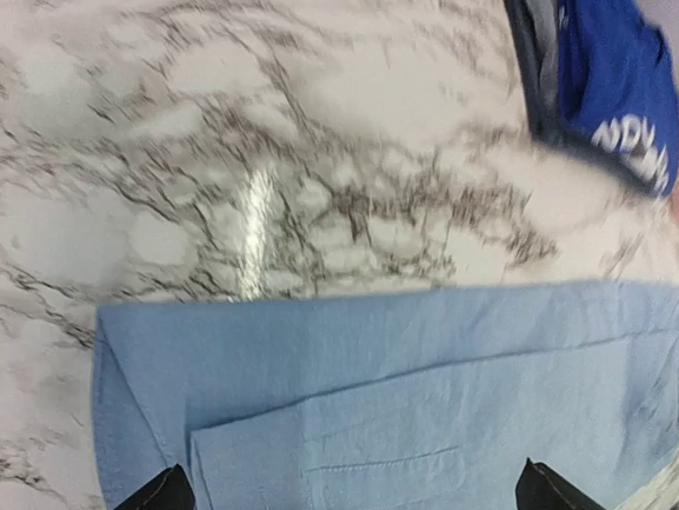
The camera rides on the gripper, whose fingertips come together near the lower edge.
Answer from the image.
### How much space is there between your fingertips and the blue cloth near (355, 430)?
13.0 cm

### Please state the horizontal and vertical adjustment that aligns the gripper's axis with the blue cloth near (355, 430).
right: 0.2 cm, down: 7.9 cm

